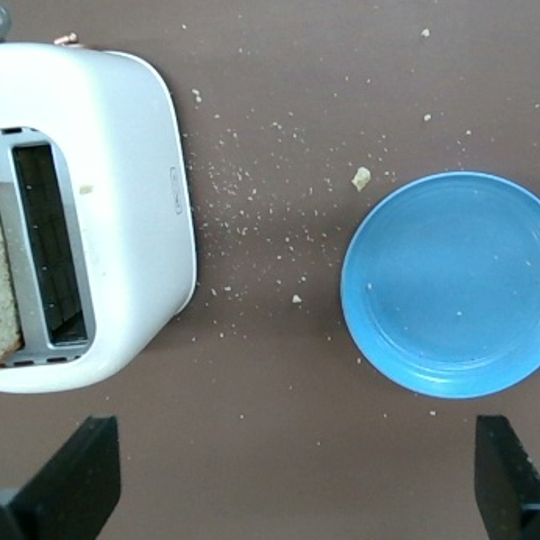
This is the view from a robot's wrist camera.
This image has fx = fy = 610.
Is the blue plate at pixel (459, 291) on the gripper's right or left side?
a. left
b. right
b. right
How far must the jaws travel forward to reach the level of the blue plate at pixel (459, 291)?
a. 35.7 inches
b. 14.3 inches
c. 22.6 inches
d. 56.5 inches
b. 14.3 inches
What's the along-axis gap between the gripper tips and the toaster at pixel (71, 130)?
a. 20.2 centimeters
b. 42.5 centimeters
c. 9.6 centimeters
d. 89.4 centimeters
a. 20.2 centimeters
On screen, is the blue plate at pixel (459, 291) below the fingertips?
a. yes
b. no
b. no
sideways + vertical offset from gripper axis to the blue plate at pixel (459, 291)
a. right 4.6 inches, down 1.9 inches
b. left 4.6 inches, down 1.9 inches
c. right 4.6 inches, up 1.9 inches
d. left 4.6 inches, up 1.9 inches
a. right 4.6 inches, down 1.9 inches
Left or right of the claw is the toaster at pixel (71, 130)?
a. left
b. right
a. left
